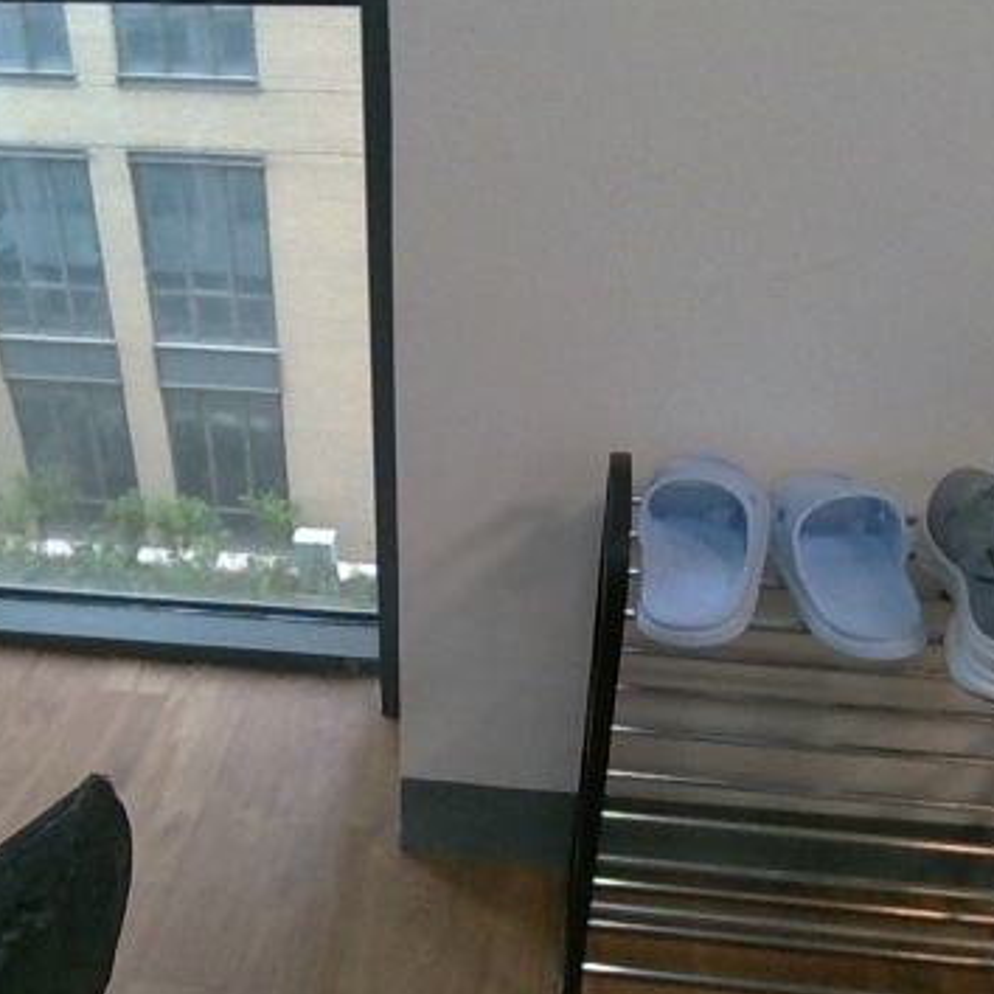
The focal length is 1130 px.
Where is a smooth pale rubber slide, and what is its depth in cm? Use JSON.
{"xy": [840, 540], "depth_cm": 85.0}
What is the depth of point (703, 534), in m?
0.859
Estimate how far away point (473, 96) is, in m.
0.789
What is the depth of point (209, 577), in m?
1.593
